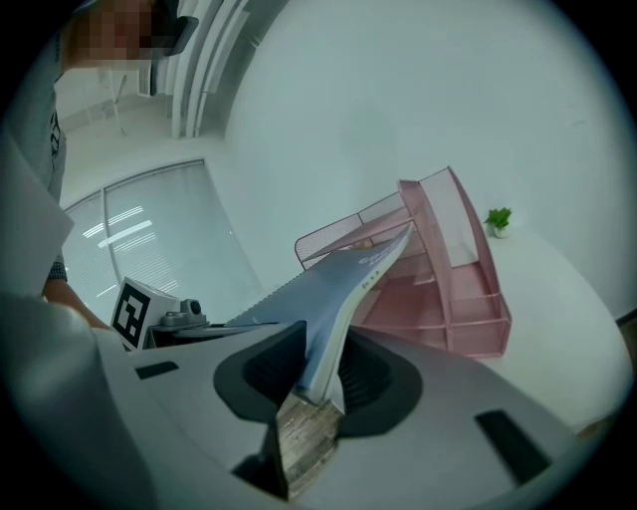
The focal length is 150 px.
Q: Please tell me the depth of point (232, 195) as seen from the camera.
A: 1.38 meters
Q: From the camera, how far is point (226, 260)?
A: 1.26 meters
Q: Which is farther from the spot the photo was taken from, point (322, 127) or point (256, 231)?
A: Point (256, 231)
Q: Which is closest to the camera between point (237, 198) and point (247, 127)?
A: Point (247, 127)
Q: Guess how far point (264, 220) is from the lens.
A: 1.16 meters
